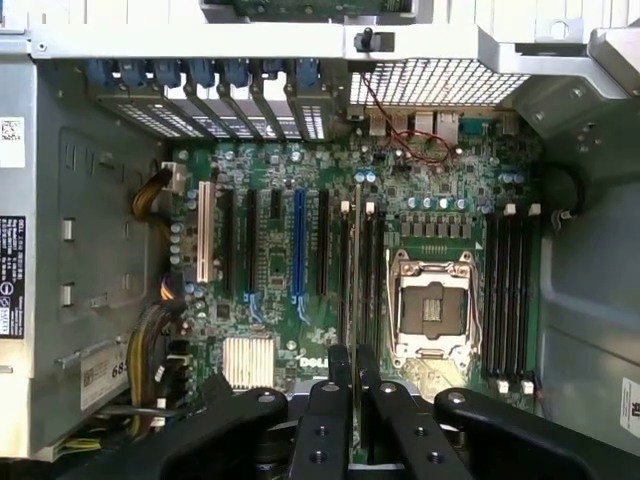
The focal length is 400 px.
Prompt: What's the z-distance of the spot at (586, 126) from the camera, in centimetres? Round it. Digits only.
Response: 25

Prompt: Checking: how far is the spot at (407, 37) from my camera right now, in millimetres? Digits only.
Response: 190

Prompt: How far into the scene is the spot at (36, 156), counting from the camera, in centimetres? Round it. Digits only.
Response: 20

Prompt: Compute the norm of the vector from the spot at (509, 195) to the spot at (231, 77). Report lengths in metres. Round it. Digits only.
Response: 0.25

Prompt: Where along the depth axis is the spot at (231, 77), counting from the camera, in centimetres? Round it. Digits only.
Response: 22

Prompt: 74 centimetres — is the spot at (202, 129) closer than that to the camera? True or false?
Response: True

